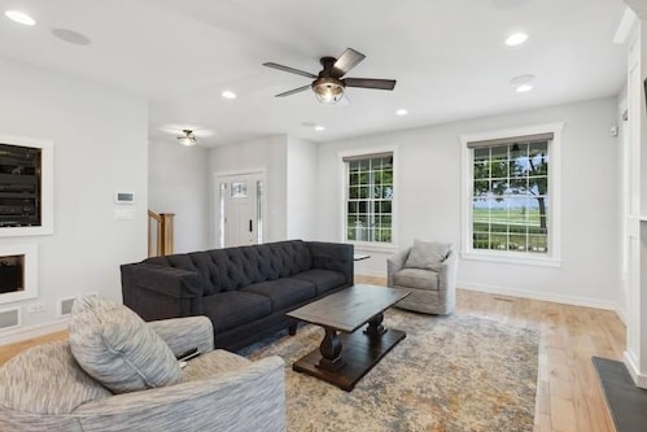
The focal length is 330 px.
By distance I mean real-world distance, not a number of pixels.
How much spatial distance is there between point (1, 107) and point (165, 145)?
3.65m

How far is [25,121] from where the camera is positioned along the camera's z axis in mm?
3250

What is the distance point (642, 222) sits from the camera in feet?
7.03

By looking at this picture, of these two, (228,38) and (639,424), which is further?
(228,38)

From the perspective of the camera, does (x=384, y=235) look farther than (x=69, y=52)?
Yes

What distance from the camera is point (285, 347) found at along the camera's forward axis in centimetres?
292

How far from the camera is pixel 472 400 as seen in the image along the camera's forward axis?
6.73ft

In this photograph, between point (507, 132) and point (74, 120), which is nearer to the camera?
point (74, 120)

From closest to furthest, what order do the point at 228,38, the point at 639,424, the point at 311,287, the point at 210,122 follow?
the point at 639,424, the point at 228,38, the point at 311,287, the point at 210,122

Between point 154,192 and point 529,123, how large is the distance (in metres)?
6.56

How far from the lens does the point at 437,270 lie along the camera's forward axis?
3.83 m

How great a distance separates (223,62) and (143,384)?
2829 mm

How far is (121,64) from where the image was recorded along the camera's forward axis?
3.20m

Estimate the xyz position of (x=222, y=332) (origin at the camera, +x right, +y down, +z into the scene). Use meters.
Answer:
(-0.77, 0.91, 2.60)

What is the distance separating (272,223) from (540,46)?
471cm

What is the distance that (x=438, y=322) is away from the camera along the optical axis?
3.44m

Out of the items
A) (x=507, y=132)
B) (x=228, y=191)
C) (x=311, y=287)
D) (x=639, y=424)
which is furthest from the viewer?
(x=228, y=191)

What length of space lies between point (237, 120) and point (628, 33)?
4527 mm

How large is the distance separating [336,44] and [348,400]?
2656 mm

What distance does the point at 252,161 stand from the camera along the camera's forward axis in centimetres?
651

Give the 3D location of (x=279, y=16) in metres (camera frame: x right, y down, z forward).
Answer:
(-0.30, -1.41, 2.36)

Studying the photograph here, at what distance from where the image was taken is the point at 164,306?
2596 millimetres

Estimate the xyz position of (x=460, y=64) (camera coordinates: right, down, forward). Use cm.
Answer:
(131, -143, 303)
